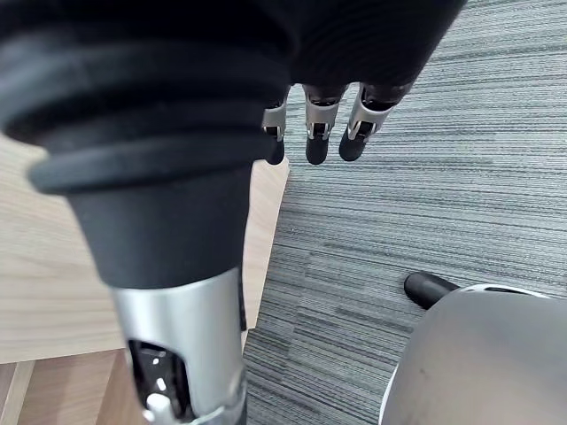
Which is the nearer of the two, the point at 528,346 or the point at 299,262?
the point at 528,346

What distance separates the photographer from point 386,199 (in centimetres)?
60.2

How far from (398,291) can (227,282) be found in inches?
22.08

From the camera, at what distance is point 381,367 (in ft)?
1.721

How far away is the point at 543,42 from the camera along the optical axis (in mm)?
532

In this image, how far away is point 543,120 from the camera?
50.3cm

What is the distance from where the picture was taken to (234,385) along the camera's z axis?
0.071m

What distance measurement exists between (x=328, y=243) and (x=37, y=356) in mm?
532

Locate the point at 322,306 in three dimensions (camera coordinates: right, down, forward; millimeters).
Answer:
(105, 191, 606)

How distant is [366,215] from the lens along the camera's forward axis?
0.615 m

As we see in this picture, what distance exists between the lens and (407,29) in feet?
0.197

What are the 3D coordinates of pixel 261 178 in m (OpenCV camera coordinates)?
(-0.033, -0.104, 0.610)

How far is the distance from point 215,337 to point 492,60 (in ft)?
2.635

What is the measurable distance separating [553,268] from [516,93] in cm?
35.9

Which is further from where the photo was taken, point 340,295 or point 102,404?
point 340,295

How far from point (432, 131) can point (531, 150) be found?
0.591ft

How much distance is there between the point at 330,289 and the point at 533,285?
36.0cm

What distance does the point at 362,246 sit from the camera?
1.968 feet

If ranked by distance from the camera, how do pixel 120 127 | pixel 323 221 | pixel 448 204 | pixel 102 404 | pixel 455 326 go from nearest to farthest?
pixel 120 127, pixel 455 326, pixel 102 404, pixel 448 204, pixel 323 221

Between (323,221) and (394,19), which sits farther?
(323,221)

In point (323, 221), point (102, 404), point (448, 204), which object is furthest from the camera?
point (323, 221)

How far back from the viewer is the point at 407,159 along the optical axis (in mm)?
603

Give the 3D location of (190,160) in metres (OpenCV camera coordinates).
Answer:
(-0.016, -0.012, 0.051)
